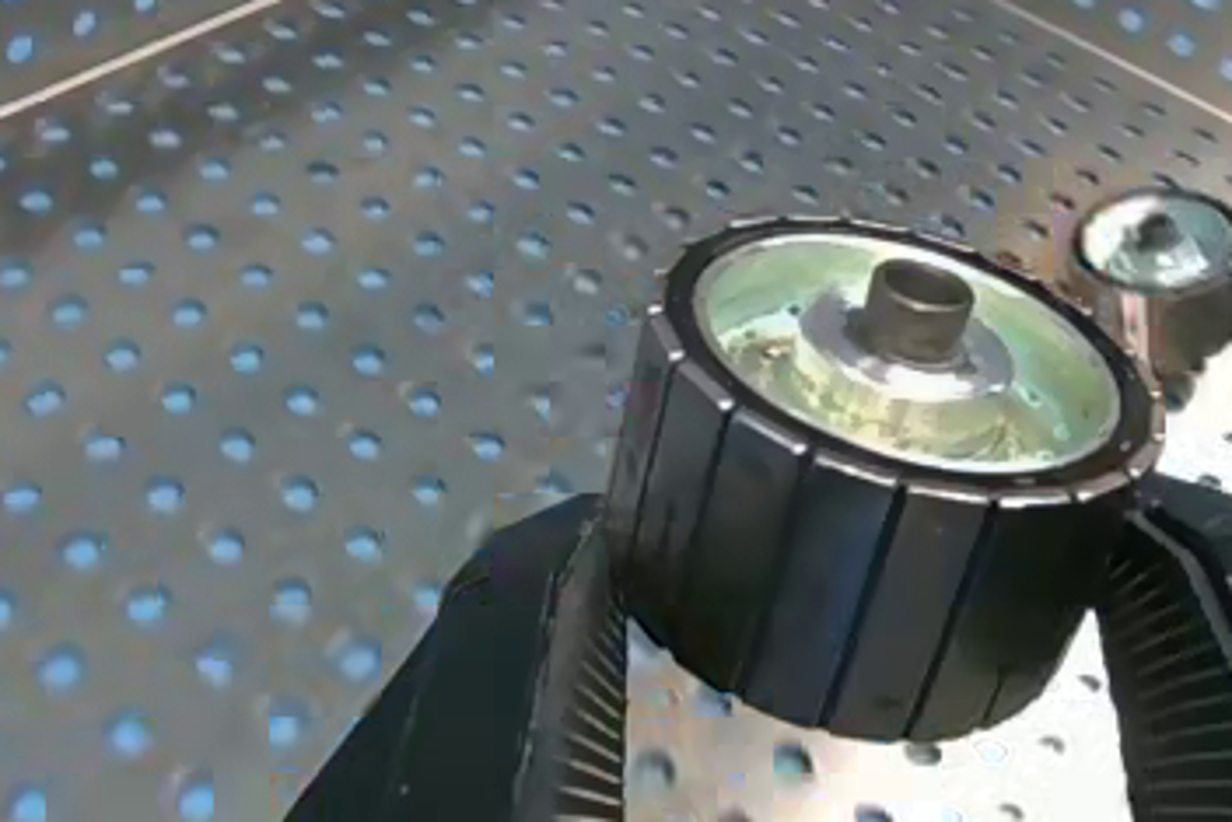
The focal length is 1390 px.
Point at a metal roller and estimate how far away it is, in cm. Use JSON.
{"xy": [880, 463], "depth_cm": 8.3}
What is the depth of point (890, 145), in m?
0.32
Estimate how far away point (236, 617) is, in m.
0.20
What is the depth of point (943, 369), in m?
0.09
